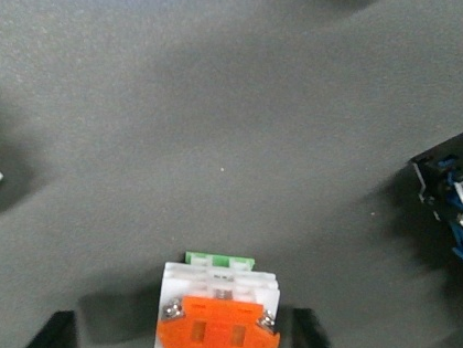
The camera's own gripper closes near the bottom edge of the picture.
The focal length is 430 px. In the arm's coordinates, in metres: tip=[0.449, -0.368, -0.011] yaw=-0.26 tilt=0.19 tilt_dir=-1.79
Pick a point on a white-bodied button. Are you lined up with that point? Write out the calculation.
White-bodied button: pixel (215, 338)
Going straight down, the gripper lands at: (186, 343)
Error right in the image: about 0.012 m
Error up in the image: about 0.024 m
Image right, in the arm's axes = (cos(yaw), sin(yaw)) = (cos(-0.26), sin(-0.26)) = (0.966, -0.257)
Image up, in the arm's axes = (-sin(yaw), cos(yaw)) = (0.257, 0.966)
Move = error right * image right + error up * image up = 0.012 * (0.966, -0.257) + 0.024 * (0.257, 0.966) = (0.018, 0.020) m
Target = tip + move = (0.449, -0.368) + (0.018, 0.020) = (0.467, -0.348) m
Distance to move = sqrt(0.018^2 + 0.020^2) = 0.027 m
Lined up (within 0.02 m)? 0.027 >= 0.02, so no
